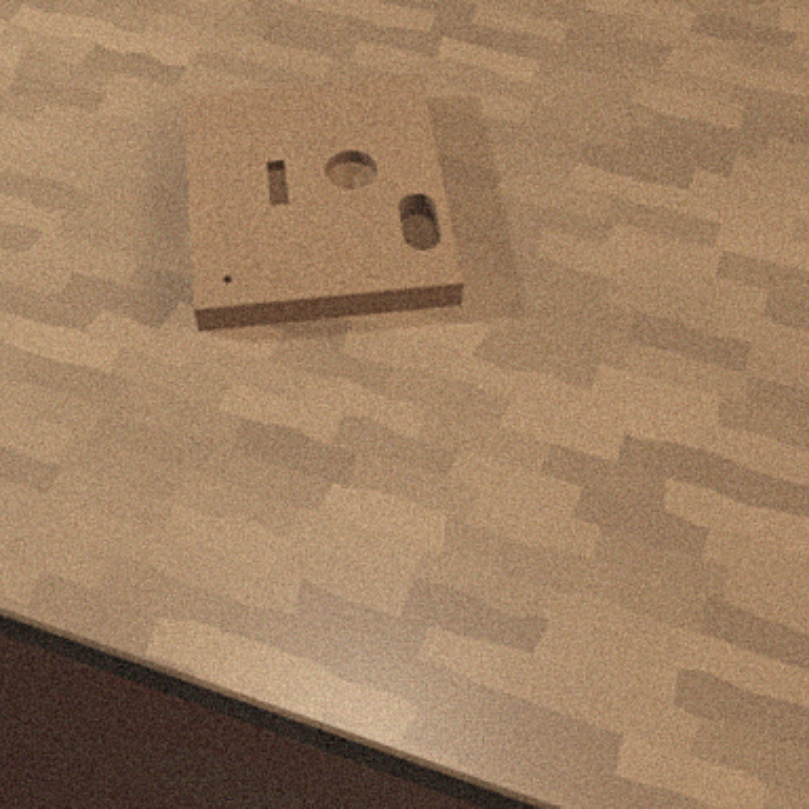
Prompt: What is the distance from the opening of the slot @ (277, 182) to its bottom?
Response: About 0.3 inches

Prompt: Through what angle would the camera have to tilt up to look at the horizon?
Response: About 58 degrees

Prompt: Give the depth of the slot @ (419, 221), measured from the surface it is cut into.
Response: About 0.6 inches

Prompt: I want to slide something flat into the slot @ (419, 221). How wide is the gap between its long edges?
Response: About 0.7 inches

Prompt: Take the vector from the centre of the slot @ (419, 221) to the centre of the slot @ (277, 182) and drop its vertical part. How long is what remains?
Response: About 2.7 inches

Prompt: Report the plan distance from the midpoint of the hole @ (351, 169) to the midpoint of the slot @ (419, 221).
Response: About 1.7 inches

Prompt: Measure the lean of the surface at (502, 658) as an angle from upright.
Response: About 90 degrees

